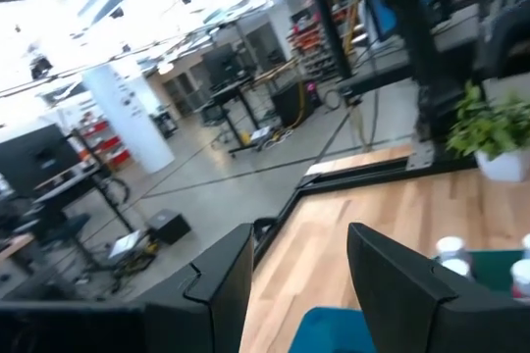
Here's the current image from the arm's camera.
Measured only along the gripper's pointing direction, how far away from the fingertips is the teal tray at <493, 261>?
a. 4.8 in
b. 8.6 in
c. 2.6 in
b
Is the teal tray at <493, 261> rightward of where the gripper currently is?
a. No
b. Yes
b
